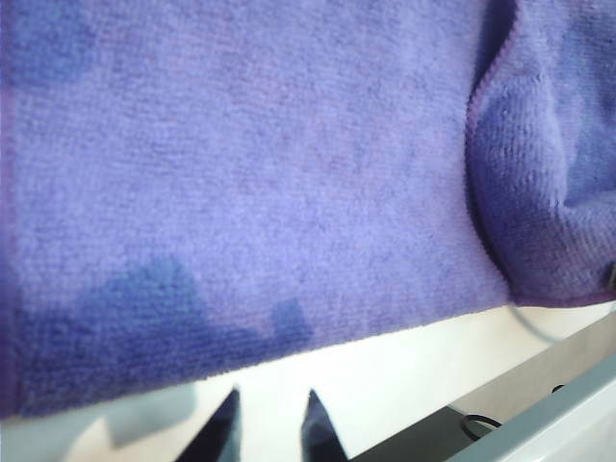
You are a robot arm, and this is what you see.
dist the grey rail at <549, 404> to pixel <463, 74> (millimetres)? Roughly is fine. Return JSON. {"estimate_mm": 257}
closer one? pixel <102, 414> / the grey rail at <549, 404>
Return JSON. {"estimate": "pixel <102, 414>"}
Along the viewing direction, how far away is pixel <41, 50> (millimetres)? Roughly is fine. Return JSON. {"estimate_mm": 89}
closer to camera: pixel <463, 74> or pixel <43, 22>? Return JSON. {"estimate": "pixel <43, 22>"}
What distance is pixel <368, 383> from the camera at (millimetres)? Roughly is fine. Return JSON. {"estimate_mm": 191}
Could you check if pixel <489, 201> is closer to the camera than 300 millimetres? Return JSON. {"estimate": true}
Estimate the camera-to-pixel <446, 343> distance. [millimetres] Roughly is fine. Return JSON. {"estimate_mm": 216}
